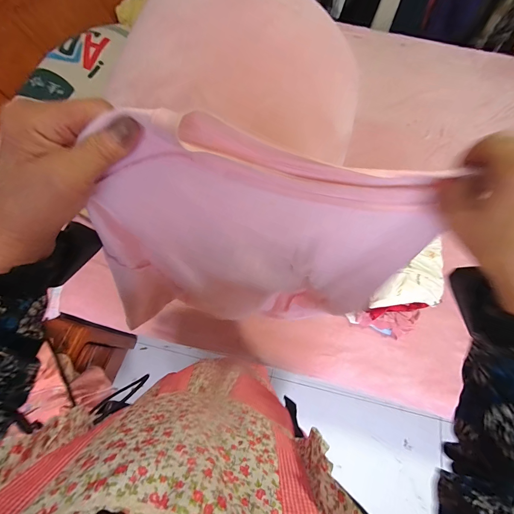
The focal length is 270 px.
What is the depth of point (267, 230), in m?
0.278
